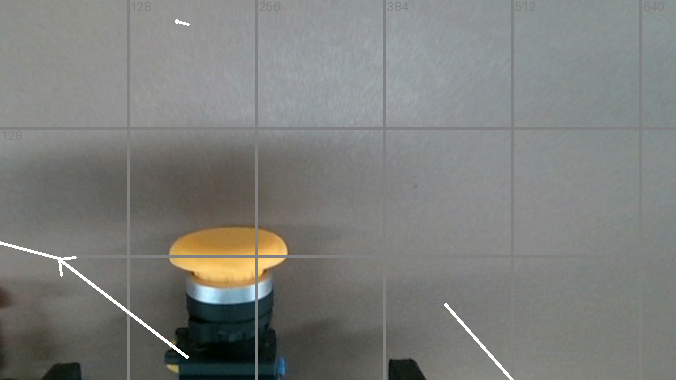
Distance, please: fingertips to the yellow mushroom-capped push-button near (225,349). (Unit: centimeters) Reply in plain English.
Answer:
Straight-line range from the fingertips to the yellow mushroom-capped push-button near (225,349): 1.3 cm.
